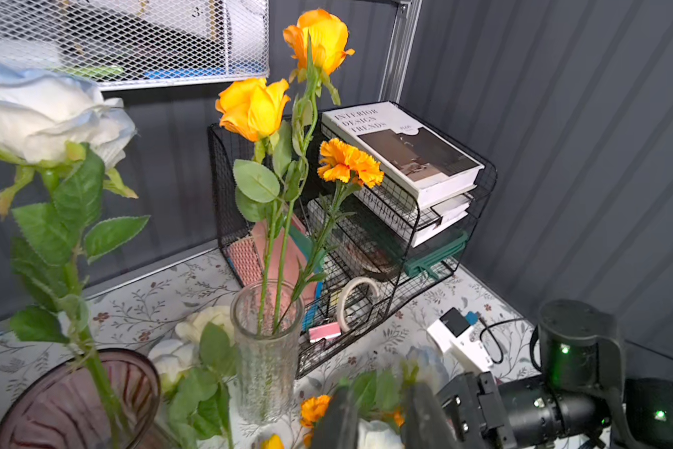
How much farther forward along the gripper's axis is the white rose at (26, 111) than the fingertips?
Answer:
13.9 centimetres
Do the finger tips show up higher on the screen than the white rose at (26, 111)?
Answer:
no
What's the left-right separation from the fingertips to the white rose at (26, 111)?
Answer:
20.7 centimetres to the left
